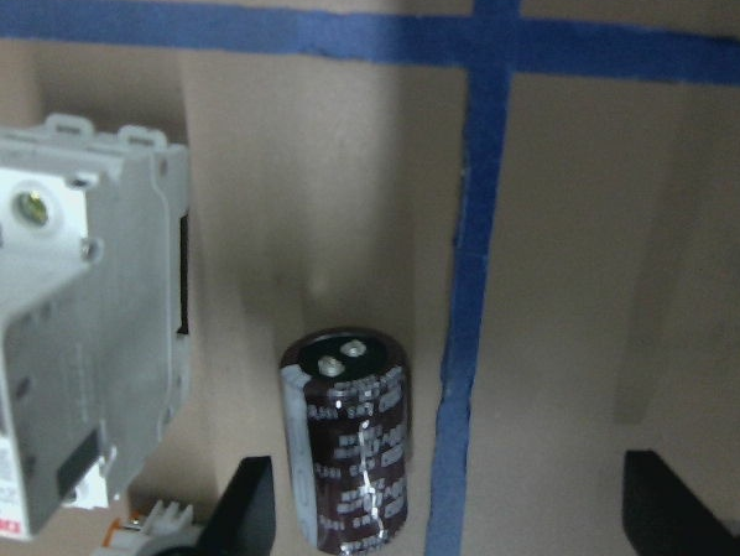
> Give me the side offset to the white circuit breaker near (76, 334), measured from the fingertips. [cm] Roughly is fine. Say it as you would aloud.
Left seven centimetres
> For alignment with the capacitor near (347, 452), is a left correction of the hand required?
Yes
> Homework: in the wrist camera image, how far above or below the gripper axis is the white circuit breaker near (76, 334), in cm? Roughly is fine. Say it as you would aloud.
Up five centimetres
> How far does the capacitor near (347, 452) lie from the point of view of this shot, in cm? Roughly is fine. Say it as you would aloud.
Thirteen centimetres
